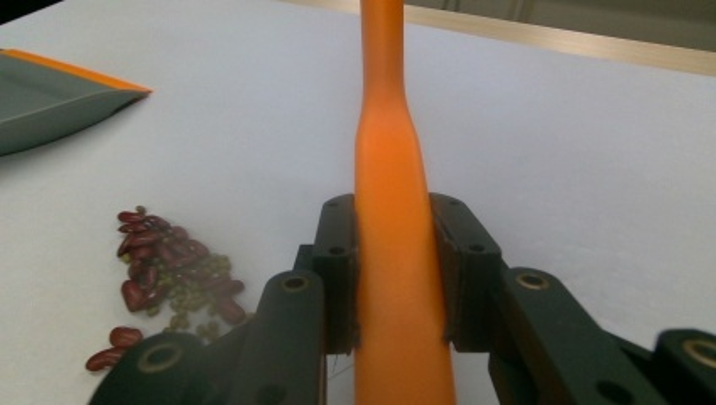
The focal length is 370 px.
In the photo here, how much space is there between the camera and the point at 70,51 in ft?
1.16

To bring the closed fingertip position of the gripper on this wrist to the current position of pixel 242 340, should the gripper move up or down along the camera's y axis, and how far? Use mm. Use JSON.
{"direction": "down", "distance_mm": 19}

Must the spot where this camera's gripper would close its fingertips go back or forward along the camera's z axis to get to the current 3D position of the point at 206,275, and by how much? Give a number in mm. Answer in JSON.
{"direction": "forward", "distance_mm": 68}

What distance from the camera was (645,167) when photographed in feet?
0.75

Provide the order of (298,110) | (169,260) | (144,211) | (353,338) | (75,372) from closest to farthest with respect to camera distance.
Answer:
1. (353,338)
2. (75,372)
3. (169,260)
4. (144,211)
5. (298,110)

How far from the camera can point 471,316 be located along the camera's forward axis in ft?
0.25

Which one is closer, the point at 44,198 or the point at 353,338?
the point at 353,338

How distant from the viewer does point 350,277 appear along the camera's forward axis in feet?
0.25

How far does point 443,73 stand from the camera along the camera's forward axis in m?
0.31

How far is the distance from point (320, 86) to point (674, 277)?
25.6 cm

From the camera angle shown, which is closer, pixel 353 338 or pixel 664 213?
pixel 353 338

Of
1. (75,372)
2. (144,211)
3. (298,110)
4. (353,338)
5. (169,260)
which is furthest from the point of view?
(298,110)

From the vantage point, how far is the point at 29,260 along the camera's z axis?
0.19 metres

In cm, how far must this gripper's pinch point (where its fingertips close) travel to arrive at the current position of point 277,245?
9.8

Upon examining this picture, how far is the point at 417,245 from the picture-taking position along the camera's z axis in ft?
0.28

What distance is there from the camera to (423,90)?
29.1 cm

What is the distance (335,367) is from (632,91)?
304 mm

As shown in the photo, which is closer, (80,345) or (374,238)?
(374,238)

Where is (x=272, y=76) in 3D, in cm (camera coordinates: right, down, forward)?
(-7.2, -10.6, 31.1)

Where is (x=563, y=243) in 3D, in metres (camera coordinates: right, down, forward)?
(0.108, 0.022, 0.191)

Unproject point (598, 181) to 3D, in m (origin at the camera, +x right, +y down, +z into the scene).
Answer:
(0.146, -0.012, 0.221)

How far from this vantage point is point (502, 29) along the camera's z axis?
0.41 metres

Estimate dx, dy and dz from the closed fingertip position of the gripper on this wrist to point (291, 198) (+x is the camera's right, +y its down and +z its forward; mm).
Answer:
(-48, -9, 104)

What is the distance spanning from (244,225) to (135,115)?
5.94 inches

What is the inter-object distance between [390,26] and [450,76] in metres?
0.23

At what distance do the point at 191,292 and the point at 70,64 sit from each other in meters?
0.29
